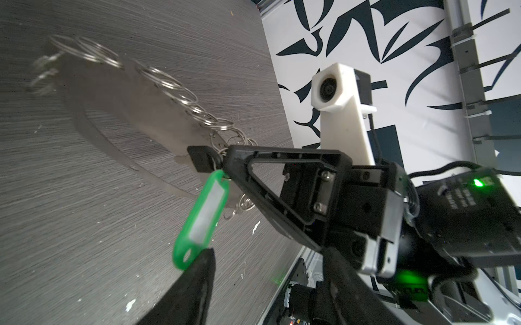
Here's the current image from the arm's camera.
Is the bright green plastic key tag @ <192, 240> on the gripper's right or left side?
Left for the bright green plastic key tag @ <192, 240>.
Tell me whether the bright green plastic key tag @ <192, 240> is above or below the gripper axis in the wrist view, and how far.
Estimate: 1.4cm up.
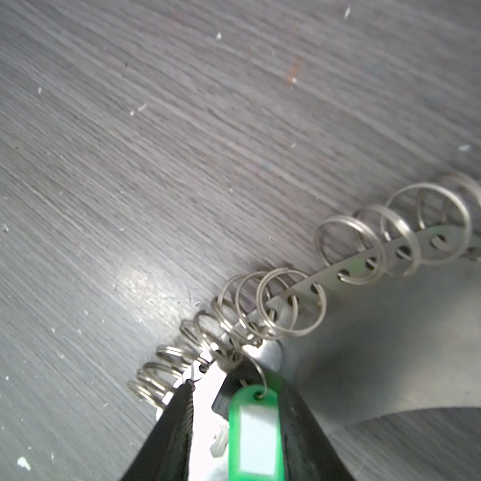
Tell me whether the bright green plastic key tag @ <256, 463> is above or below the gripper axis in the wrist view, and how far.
Estimate: 1.2cm down.
